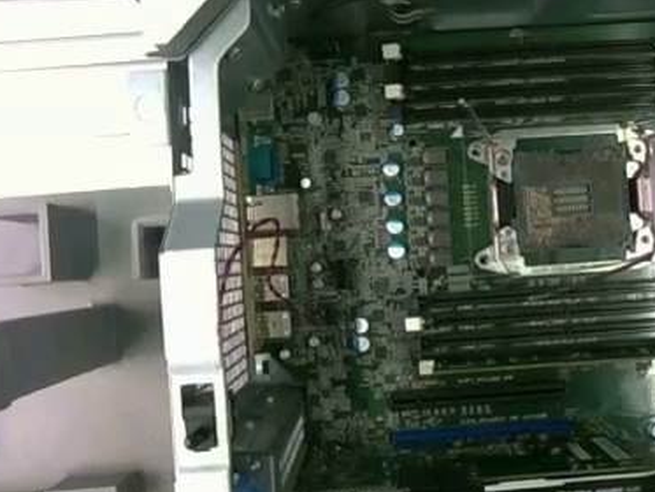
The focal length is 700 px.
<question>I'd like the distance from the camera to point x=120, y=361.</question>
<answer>Around 37.8 centimetres</answer>
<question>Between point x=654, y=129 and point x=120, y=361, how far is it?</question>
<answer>Around 30.5 centimetres</answer>
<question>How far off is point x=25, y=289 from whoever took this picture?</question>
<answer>Around 38.2 centimetres</answer>
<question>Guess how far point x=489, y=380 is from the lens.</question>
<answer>Around 35.0 centimetres</answer>
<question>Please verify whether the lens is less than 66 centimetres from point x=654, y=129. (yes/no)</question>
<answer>Yes</answer>
